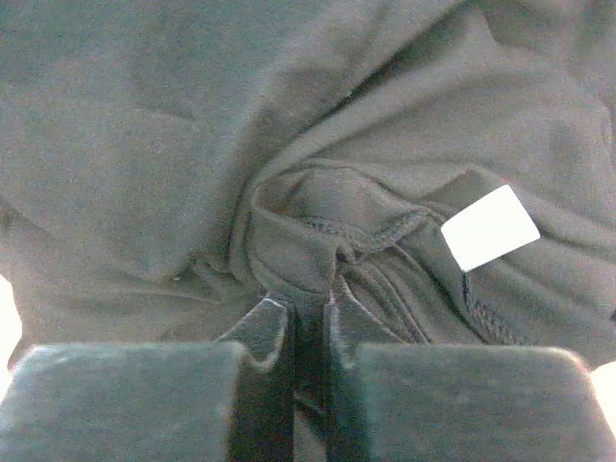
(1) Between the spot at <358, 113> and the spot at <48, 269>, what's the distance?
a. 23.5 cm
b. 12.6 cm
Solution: b
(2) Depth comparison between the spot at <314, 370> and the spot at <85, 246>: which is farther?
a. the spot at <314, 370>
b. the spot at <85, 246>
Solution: b
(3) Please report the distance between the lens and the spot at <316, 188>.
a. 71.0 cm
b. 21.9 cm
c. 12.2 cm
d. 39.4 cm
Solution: c
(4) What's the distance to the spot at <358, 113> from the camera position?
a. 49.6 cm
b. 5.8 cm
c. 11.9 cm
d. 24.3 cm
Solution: c
